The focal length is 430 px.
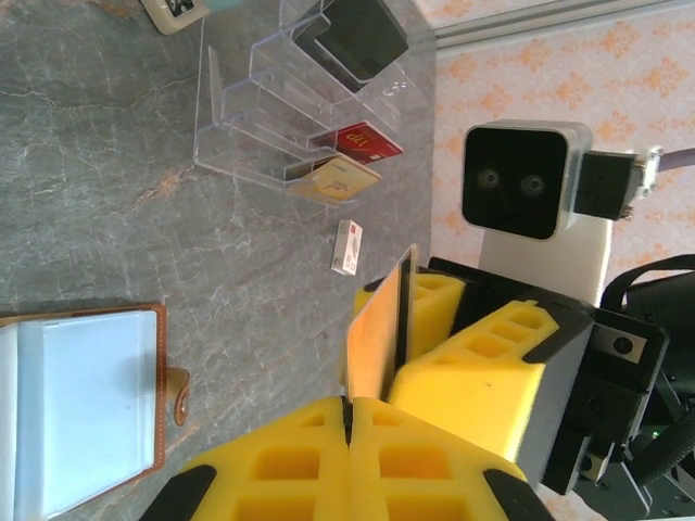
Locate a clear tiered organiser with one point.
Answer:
[286, 104]

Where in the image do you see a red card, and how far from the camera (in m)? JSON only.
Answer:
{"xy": [365, 142], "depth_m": 0.382}

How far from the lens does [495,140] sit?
0.532ft

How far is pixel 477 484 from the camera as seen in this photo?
0.191 feet

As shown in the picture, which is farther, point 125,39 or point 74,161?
point 125,39

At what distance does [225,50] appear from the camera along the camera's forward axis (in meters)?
0.310

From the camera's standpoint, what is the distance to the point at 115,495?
248mm

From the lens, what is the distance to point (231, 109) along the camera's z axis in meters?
0.312

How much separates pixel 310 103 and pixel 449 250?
20.47 inches

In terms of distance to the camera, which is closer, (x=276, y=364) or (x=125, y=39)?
(x=125, y=39)

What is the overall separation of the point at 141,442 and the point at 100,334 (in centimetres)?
7.3

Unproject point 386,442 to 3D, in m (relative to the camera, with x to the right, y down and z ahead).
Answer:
(0.007, 0.030, 0.071)

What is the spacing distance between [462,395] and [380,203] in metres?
0.470

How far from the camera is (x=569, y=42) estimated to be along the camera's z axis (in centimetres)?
70.2

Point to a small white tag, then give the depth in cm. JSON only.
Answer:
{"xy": [348, 248], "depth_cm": 45.7}

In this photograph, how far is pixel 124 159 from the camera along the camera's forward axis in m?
0.245

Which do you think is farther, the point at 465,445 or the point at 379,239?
the point at 379,239

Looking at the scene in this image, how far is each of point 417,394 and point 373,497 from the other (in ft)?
0.184

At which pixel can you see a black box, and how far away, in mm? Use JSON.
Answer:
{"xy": [353, 38], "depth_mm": 278}

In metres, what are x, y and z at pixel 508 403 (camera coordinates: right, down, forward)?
(0.043, 0.037, 0.110)

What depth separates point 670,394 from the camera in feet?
0.646
